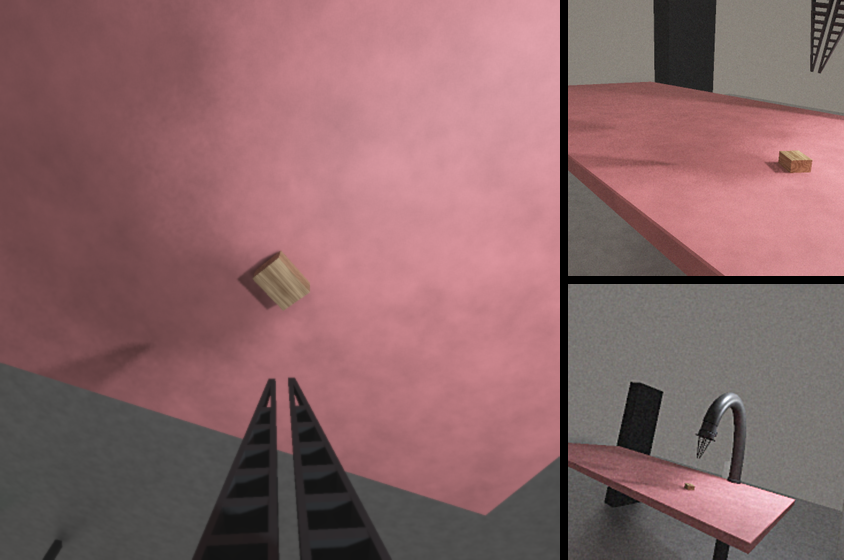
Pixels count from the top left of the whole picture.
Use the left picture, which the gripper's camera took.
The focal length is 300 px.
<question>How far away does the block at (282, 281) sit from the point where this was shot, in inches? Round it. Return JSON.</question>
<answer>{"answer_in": 11}</answer>
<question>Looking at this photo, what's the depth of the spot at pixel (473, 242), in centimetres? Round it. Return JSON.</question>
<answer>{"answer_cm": 26}</answer>
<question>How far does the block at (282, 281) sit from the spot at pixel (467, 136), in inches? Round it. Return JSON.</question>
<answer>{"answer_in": 7}</answer>
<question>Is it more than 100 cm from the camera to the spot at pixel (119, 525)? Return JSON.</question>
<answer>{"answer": true}</answer>
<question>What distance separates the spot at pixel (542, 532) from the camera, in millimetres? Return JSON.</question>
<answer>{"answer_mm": 1593}</answer>
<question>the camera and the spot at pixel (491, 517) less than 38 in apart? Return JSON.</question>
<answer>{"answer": false}</answer>
